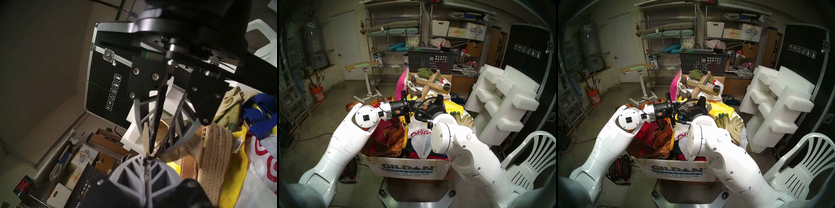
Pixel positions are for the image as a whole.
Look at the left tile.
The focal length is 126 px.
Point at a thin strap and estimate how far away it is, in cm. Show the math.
Pixel: (145, 137)
Opposite edges: (145, 123), (146, 158)
Apparent span = √((146 - 145)² + (158 - 123)²) = 35 px
Physical span ≈ 3.4 cm
Depth = focal length · physical span / apparent span = 126 · 3.4 / 35 = 12.2 cm
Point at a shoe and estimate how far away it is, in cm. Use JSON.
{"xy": [214, 157], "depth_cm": 17.7}
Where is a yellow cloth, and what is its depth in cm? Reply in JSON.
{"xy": [236, 175], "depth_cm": 17.9}
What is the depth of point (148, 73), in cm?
9.1
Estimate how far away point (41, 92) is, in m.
2.36
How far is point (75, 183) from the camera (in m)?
1.83
